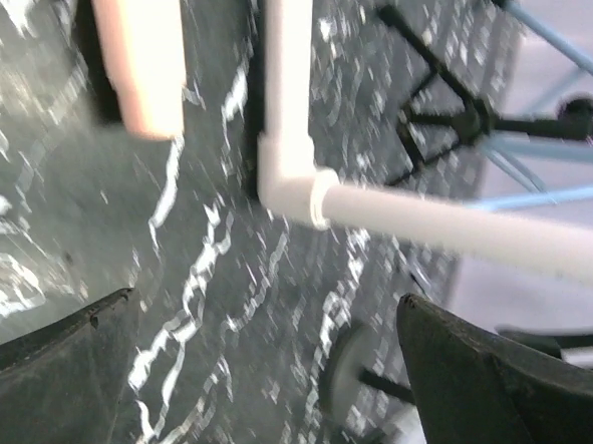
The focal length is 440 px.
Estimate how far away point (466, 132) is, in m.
0.35
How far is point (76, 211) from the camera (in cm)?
18.9
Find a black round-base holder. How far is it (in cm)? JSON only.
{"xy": [353, 348], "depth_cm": 45.3}
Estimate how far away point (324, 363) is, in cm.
43.2
